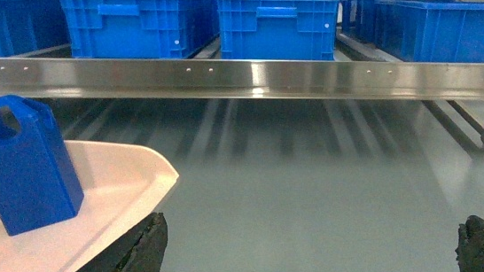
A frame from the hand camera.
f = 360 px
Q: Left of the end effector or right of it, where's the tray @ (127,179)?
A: Left.
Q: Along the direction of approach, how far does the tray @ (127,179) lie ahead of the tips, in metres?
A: Approx. 0.17 m.
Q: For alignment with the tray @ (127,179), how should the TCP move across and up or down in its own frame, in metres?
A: Left 0.14 m and down 0.11 m.
